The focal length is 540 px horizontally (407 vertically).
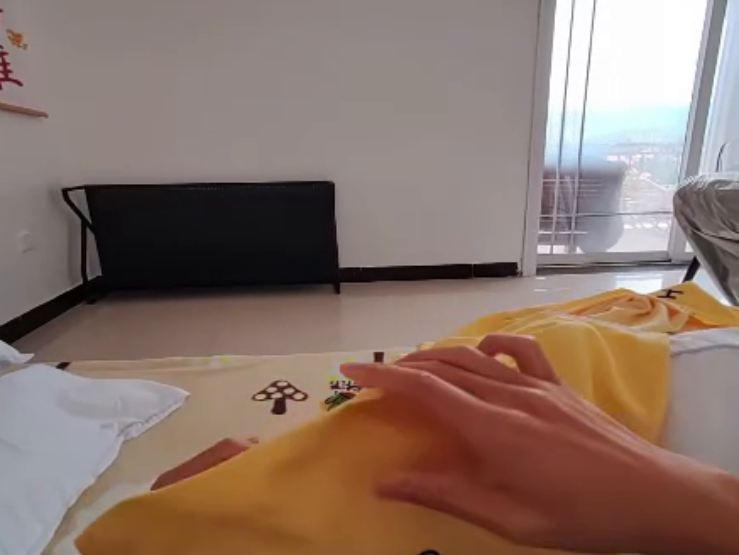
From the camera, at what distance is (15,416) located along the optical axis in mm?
641

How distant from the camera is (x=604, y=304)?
863 mm

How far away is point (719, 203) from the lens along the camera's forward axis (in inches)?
58.56

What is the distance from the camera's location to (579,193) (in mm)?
3077

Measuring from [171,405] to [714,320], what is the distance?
2.845ft

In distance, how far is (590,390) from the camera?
0.294 m

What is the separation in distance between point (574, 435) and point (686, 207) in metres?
1.755

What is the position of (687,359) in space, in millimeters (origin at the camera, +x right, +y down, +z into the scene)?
(185, 63, 313)

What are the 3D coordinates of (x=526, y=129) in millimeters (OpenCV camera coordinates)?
(751, -941, 2582)

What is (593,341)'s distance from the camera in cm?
31.7

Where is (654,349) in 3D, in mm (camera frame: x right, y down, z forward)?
(170, 56, 322)

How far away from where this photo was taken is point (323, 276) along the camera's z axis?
8.316ft

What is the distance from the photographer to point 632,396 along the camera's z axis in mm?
295

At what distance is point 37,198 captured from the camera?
2102mm
